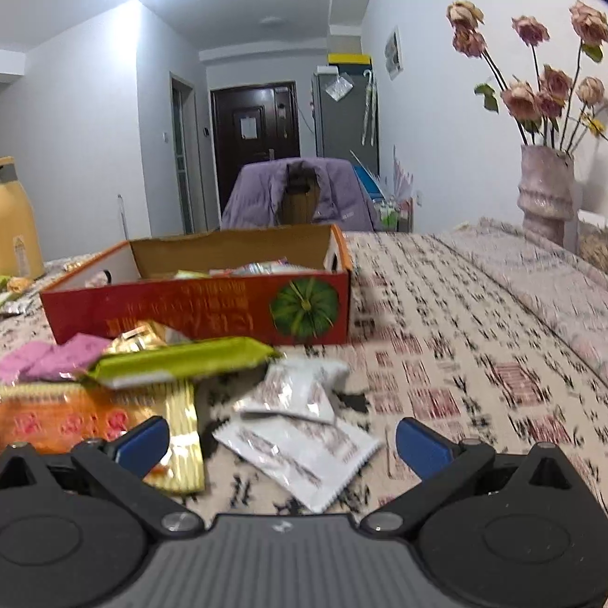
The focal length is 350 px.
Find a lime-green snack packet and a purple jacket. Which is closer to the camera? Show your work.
Lime-green snack packet: at (206, 358), depth ≈ 24.1 cm
Purple jacket: at (258, 193), depth ≈ 123.7 cm
Depths: 24.1 < 123.7
Answer: lime-green snack packet
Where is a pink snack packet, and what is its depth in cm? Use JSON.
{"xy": [71, 359], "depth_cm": 27.1}
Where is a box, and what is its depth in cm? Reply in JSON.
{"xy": [273, 309], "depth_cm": 29.9}
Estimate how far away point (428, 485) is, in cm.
6.7
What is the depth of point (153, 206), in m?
2.760
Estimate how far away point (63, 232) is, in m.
2.697
